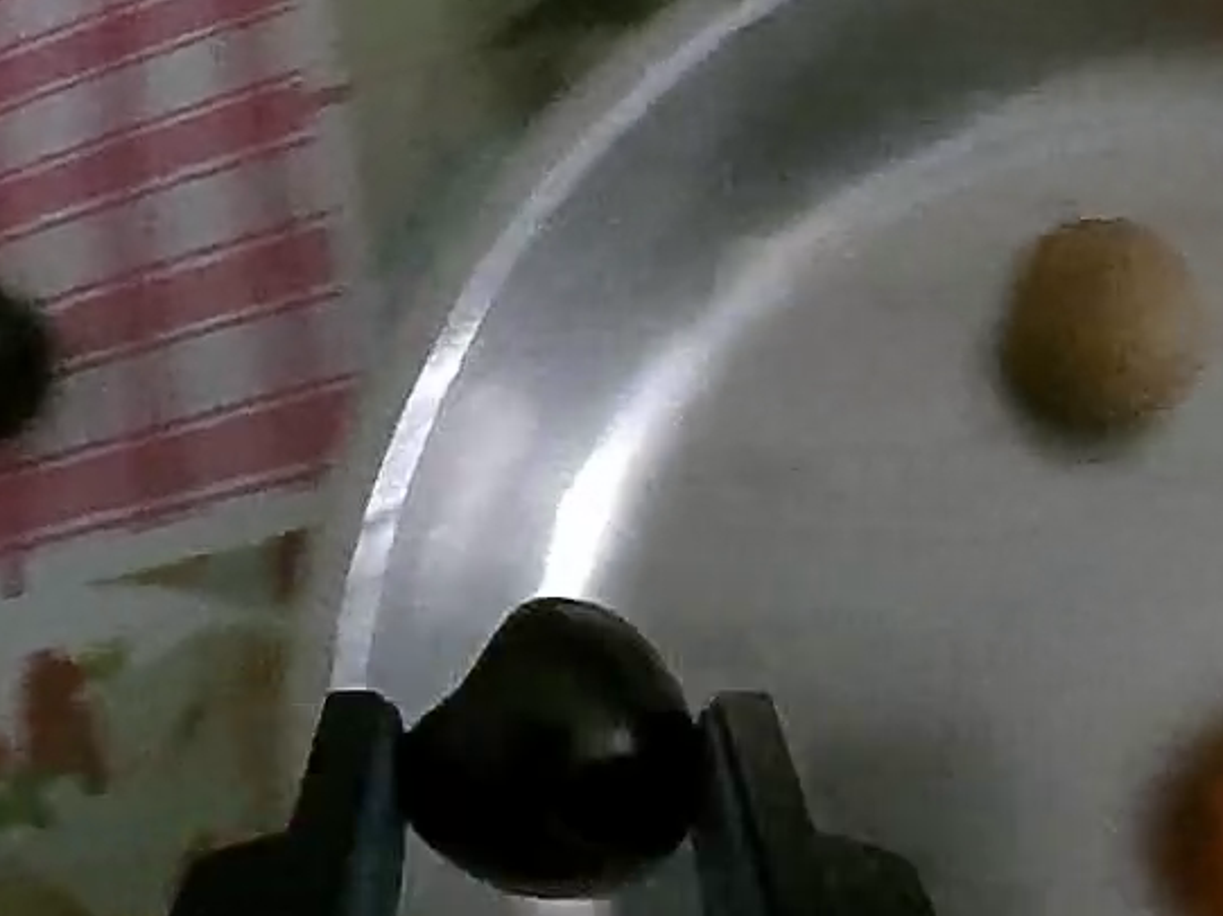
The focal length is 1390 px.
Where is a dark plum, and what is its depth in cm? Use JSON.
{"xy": [554, 745], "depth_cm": 11.2}
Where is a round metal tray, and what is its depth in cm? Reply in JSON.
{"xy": [514, 274], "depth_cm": 16.8}
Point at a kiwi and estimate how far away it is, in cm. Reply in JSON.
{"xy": [1099, 326], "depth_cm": 16.1}
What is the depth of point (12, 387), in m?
0.200
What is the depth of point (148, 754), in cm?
19.2
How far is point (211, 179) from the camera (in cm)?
21.7
